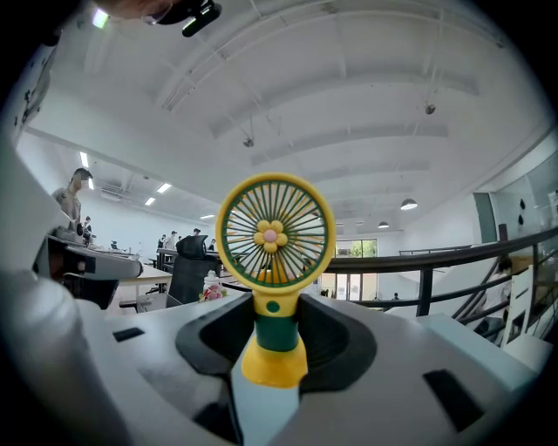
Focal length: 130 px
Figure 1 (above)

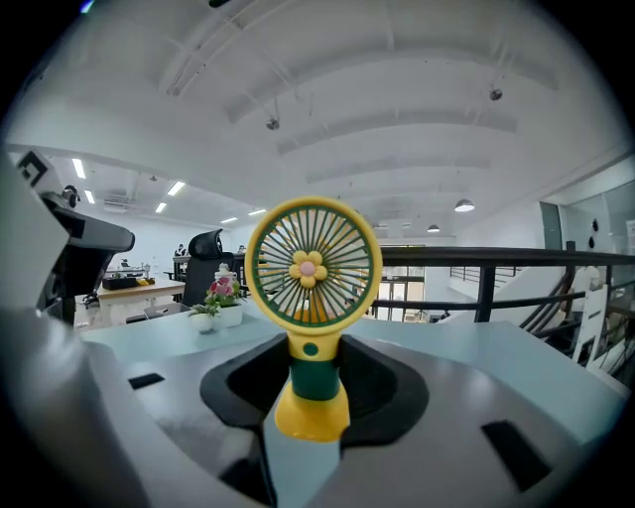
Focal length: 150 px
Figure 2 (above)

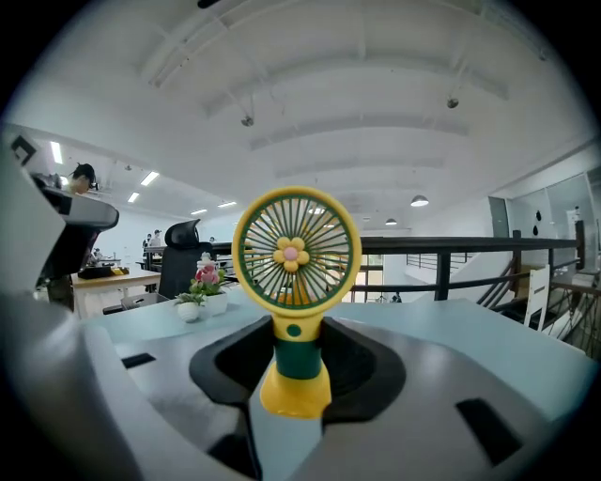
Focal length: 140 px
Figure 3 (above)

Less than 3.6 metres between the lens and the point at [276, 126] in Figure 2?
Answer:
Yep
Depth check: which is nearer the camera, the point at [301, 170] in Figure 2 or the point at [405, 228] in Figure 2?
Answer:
The point at [301, 170] in Figure 2
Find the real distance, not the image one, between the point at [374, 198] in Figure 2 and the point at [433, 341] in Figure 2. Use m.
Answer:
5.40 metres
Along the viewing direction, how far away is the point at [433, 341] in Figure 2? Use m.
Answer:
0.31 metres
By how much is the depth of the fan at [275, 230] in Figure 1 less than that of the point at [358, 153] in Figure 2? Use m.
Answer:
3.05 metres
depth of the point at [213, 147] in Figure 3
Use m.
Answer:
2.19 metres
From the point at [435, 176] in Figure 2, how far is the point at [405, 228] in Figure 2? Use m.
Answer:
2.44 metres
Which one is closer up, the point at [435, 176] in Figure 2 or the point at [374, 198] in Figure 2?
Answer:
The point at [435, 176] in Figure 2
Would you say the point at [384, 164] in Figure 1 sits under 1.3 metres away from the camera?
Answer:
Nope
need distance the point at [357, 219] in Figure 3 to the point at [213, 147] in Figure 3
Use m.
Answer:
5.65 metres
